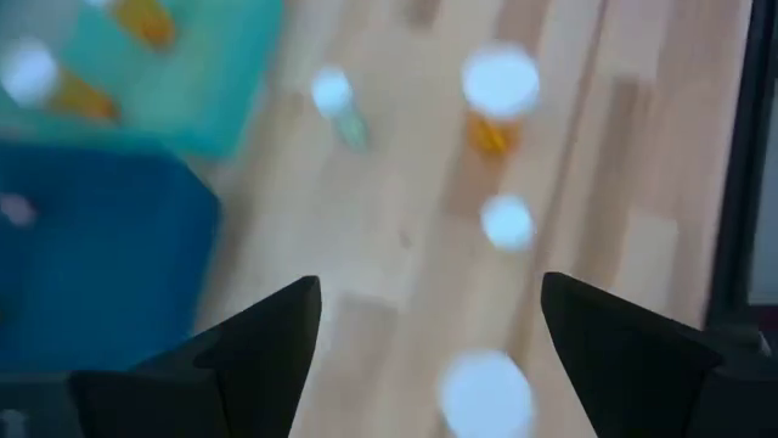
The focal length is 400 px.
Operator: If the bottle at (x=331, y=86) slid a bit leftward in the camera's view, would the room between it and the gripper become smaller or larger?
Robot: larger
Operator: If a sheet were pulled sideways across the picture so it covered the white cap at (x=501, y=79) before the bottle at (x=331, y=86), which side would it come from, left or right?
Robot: right
